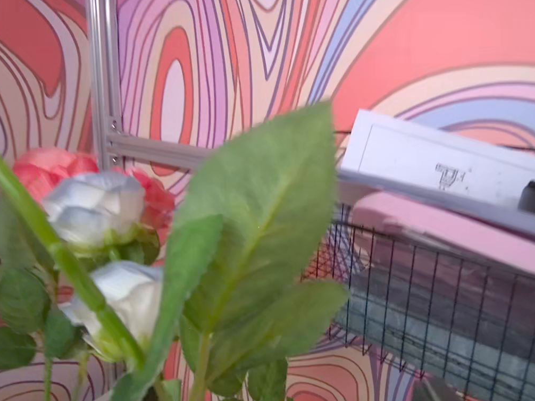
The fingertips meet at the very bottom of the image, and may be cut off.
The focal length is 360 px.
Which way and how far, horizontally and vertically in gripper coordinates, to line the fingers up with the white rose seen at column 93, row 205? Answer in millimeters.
left: 146mm, down: 35mm
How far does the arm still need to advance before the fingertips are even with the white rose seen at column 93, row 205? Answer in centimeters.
about 16.7cm
